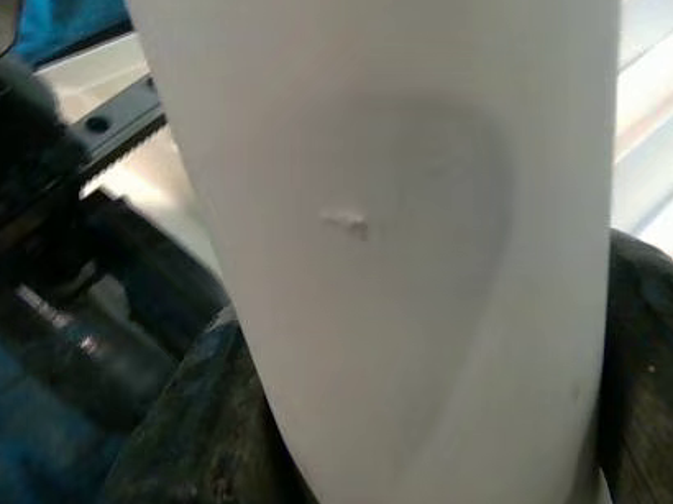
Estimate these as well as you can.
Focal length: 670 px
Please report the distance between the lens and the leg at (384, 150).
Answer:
approx. 5.2cm
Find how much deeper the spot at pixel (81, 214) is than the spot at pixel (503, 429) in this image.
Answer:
approx. 7.3cm
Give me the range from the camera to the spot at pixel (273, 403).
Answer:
approx. 6.5cm
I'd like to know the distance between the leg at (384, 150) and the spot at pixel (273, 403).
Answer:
approx. 2.8cm
